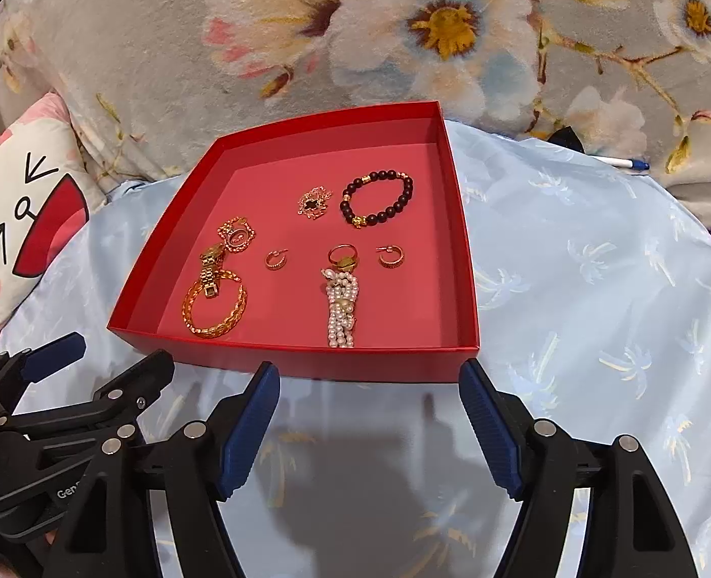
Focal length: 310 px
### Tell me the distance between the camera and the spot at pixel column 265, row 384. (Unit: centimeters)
About 9.9 cm.

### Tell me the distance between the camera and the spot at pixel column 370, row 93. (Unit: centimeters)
About 30.6 cm.

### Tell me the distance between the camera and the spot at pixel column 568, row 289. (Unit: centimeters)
About 18.4 cm.

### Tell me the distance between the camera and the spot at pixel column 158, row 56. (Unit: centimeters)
About 25.5 cm.

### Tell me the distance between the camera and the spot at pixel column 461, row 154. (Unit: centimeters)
About 27.8 cm.

